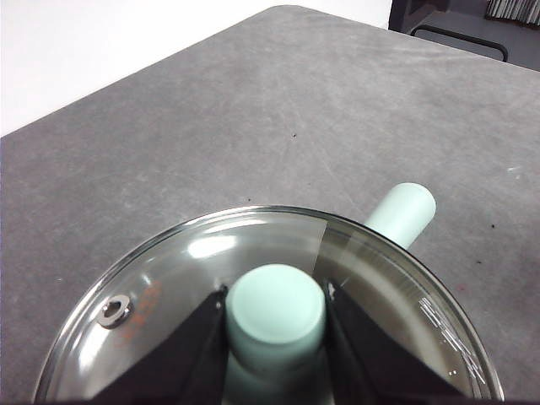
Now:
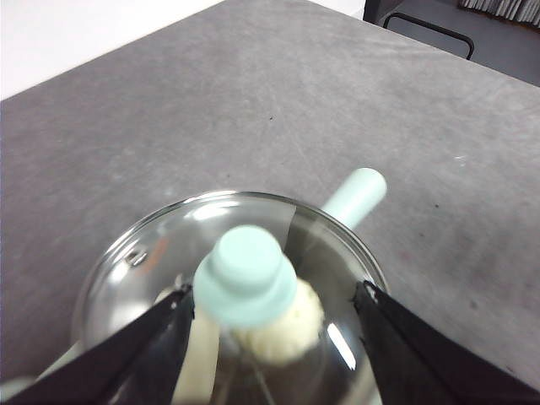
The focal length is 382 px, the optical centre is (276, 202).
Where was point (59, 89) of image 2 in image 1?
[73, 117]
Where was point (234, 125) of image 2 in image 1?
[254, 144]
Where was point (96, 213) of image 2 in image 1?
[104, 246]
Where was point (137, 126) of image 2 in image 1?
[151, 151]
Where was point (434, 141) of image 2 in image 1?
[481, 152]
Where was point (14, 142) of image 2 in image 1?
[24, 172]
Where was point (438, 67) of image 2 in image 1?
[477, 72]
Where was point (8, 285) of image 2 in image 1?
[4, 332]
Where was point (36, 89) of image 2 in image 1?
[50, 117]
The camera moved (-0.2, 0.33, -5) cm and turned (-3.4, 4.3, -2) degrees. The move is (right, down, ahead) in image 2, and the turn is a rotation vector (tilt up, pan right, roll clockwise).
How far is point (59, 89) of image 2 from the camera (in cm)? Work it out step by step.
In image 1: (73, 117)
Lens distortion: small
Without the rotation = (73, 117) rotated by (3.4, -4.3, 2) degrees = (35, 80)
Disparity in x = 35 - 59 = -24 px
Pixels from centre = 35 - 276 = -241 px
Depth = (focal length * move right - pixels from centre * move ahead) / disparity = (382 * (-0.2) - (-241) * (-5)) / (-24) = (-76.4 - 1205) / (-24) = -1281.4 / (-24) = 53.4 cm
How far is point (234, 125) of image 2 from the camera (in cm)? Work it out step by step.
In image 1: (254, 144)
Lens distortion: small
Without the rotation = (254, 144) rotated by (3.4, -4.3, 2) degrees = (227, 119)
Disparity in x = 227 - 234 = -7 px, too small to triangulate
Estimated depth ≈ 51.0 cm
